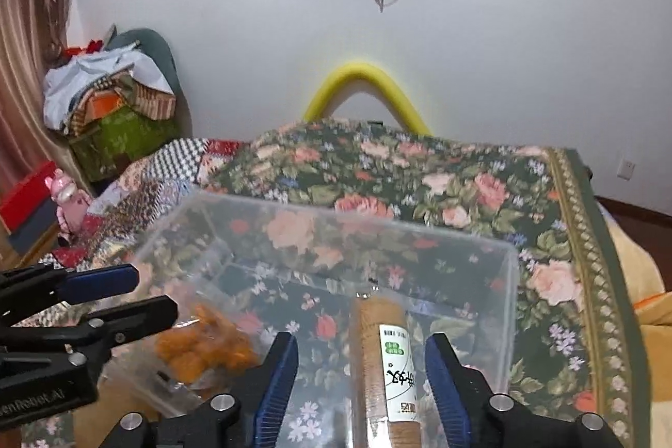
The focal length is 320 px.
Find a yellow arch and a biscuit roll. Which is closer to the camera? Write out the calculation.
Yellow arch: at (364, 78), depth ≈ 110.1 cm
Biscuit roll: at (387, 387), depth ≈ 16.1 cm
Compare the depths: 16.1 < 110.1
Closer: biscuit roll
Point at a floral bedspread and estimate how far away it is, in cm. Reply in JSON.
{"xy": [472, 181], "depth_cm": 37.5}
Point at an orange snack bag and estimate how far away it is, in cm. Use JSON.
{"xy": [204, 347], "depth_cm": 18.1}
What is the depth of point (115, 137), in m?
1.004
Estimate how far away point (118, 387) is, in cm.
17.2
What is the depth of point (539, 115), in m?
1.041
